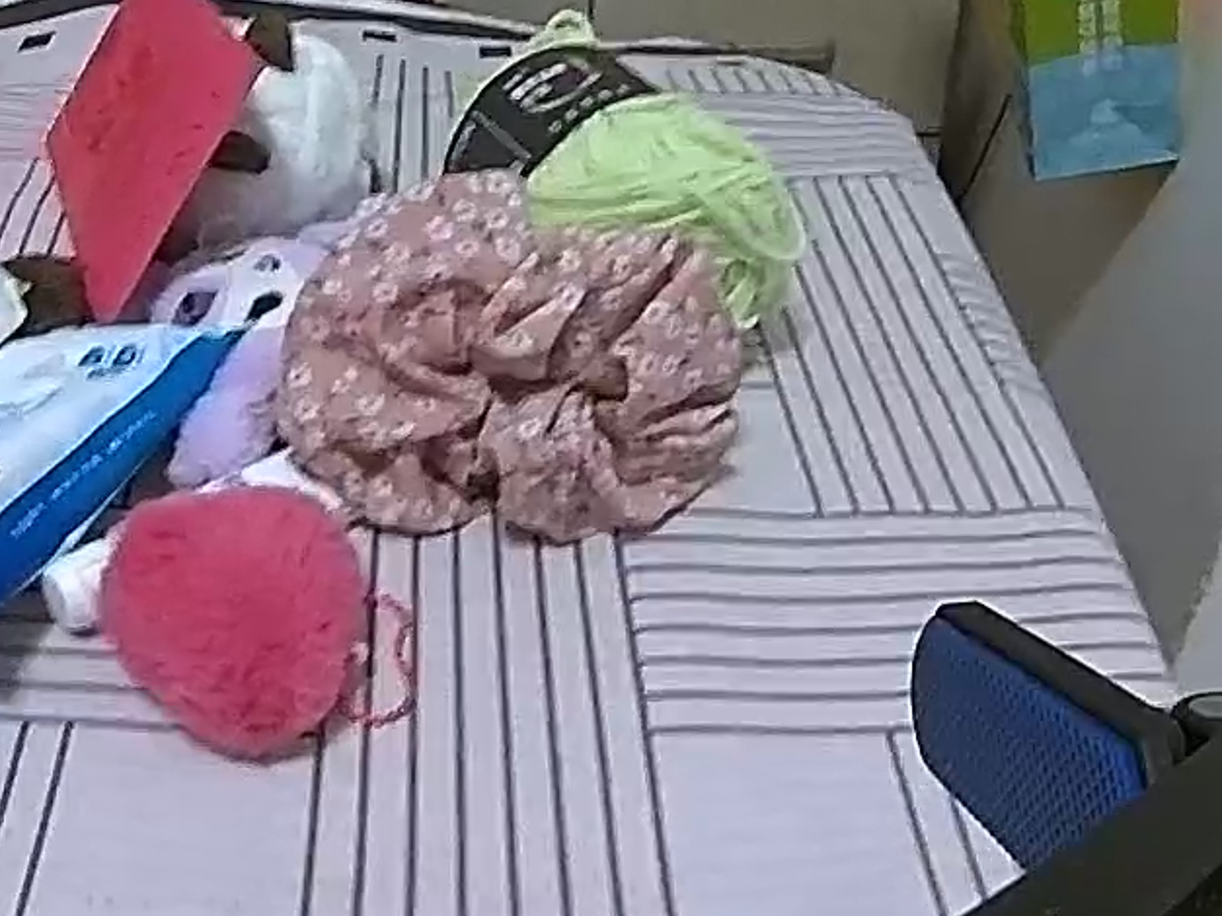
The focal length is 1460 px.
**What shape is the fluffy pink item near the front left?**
It is roughly round, like a ball.

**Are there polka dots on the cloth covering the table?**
No, the cloth is patterned with dark stripes rather than polka dots.

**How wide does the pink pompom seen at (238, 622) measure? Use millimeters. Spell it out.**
Fifty-seven millimetres

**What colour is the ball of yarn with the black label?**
The yarn is a pale lime green.

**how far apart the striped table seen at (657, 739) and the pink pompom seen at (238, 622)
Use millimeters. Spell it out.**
Ninety-two millimetres

